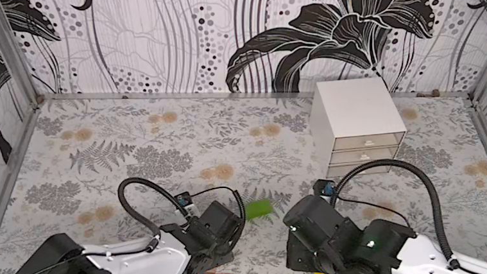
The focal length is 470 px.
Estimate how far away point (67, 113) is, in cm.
120.4
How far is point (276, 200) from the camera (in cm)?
103.3
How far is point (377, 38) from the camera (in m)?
1.153
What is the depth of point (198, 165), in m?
1.105
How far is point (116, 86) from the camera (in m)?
1.254
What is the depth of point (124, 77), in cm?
123.0
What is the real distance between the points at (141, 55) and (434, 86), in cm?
78.1
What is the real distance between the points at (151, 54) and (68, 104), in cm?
26.1
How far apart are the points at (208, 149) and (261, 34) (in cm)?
30.8
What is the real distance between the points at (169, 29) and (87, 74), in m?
0.263
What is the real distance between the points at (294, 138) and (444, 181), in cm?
35.5
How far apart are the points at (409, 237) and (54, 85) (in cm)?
100.4
